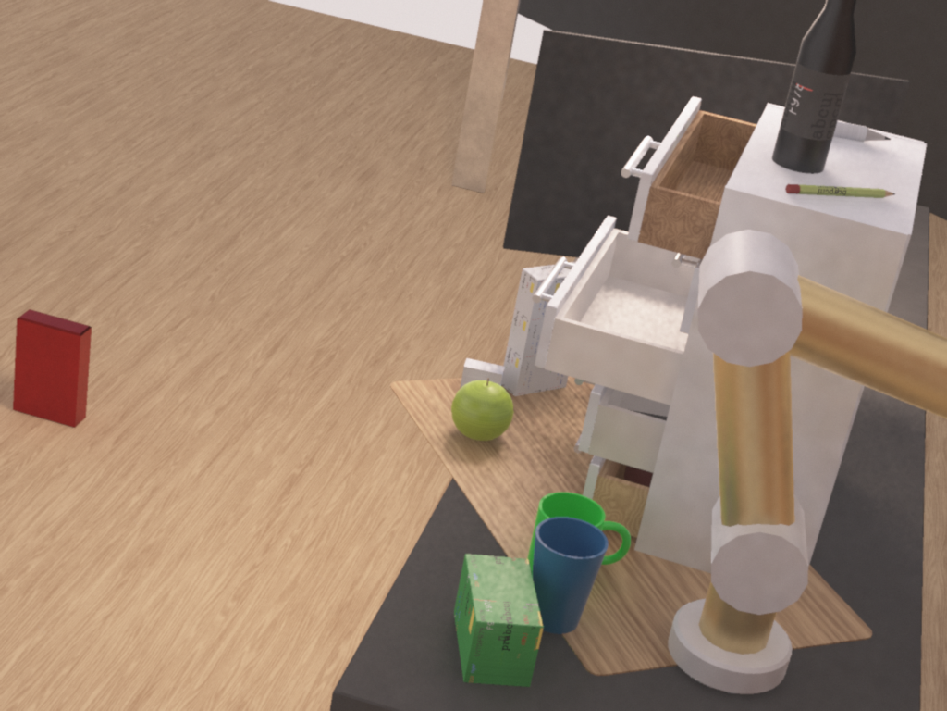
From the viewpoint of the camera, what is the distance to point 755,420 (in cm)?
161.8

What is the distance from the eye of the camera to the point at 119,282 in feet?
13.667

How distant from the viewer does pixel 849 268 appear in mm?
1737

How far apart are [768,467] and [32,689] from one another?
62.63 inches

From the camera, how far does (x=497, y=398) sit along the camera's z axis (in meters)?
2.086

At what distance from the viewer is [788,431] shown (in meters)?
1.642

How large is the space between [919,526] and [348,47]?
176.90 inches

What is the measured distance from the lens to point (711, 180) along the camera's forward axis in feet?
6.631

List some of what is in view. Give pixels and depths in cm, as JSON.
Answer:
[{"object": "cup", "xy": [565, 569], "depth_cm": 172.7}, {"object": "box", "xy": [498, 620], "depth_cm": 165.1}]

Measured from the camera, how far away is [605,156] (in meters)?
2.295

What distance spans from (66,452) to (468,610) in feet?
6.326

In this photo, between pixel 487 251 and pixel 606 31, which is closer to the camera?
pixel 487 251

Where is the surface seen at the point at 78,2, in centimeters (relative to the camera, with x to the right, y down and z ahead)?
(-149.6, -133.5, 620.3)

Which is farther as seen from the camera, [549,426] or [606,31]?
[606,31]

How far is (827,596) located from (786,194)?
49.5 cm

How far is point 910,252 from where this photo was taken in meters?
2.998

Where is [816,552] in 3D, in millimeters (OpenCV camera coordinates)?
(422, 242, 2018)

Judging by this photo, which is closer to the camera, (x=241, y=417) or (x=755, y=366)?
(x=755, y=366)
